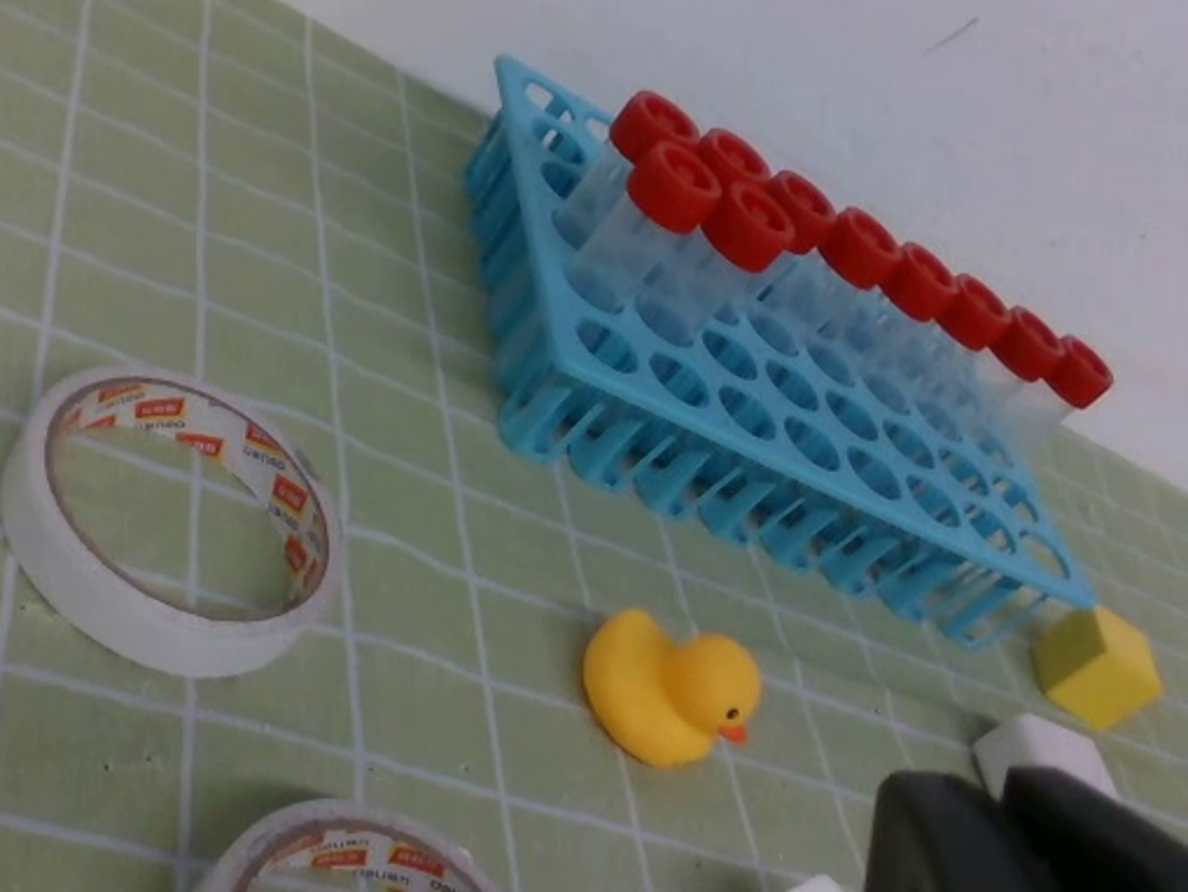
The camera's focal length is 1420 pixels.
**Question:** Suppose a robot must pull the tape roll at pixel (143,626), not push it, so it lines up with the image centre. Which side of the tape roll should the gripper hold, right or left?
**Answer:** Right

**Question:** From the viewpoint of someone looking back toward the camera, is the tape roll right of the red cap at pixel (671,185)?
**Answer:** Yes

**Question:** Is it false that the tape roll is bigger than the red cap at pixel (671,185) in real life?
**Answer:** No

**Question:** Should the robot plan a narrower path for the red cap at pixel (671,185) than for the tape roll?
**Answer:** Yes

